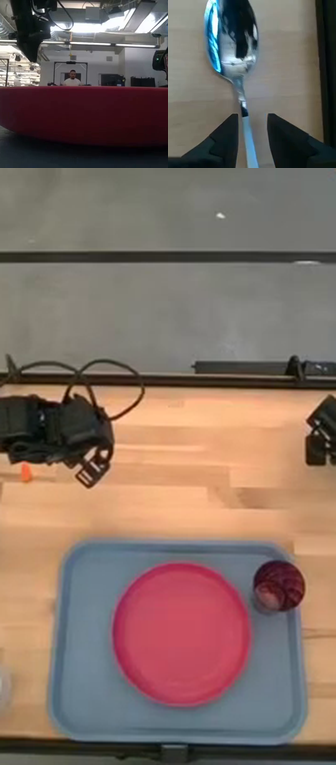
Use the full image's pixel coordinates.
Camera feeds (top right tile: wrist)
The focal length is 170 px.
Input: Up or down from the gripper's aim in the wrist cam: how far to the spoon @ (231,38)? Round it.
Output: 0.05 m up in the tool frame.
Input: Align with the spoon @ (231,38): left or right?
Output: Left, I think.
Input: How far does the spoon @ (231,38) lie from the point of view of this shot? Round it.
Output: I'd estimate 0.11 m.
